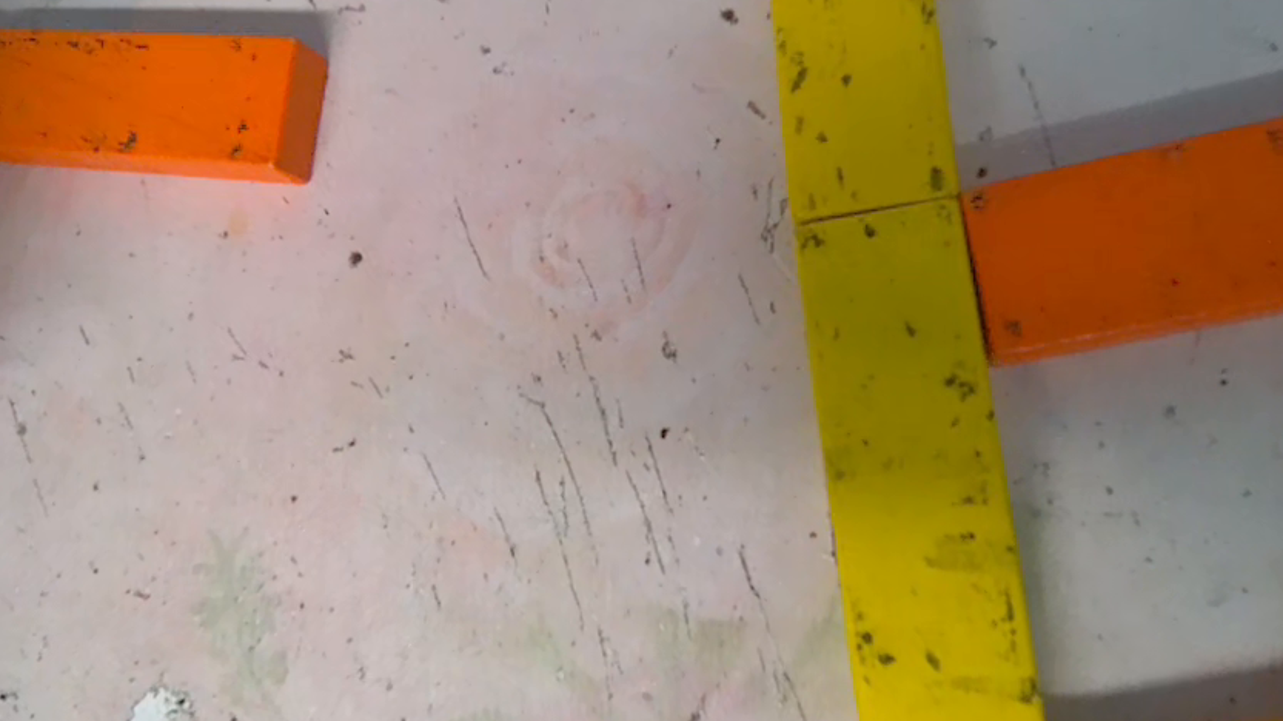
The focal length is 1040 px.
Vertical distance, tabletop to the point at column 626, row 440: 0.0 cm
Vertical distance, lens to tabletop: 20.6 cm
